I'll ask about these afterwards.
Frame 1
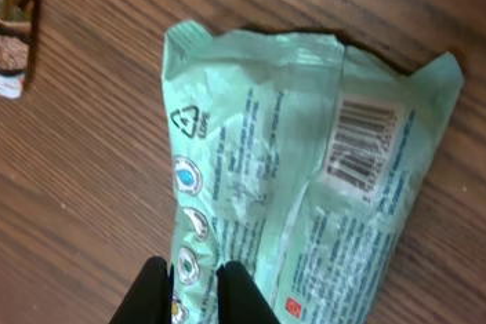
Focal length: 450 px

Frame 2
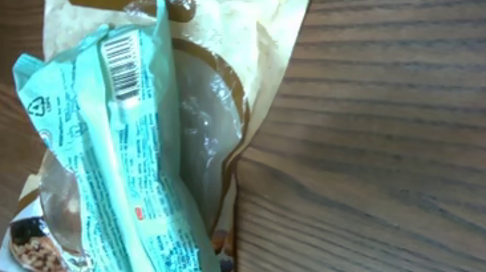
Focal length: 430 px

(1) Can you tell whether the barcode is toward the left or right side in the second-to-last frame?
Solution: Right
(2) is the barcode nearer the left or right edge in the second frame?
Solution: Left
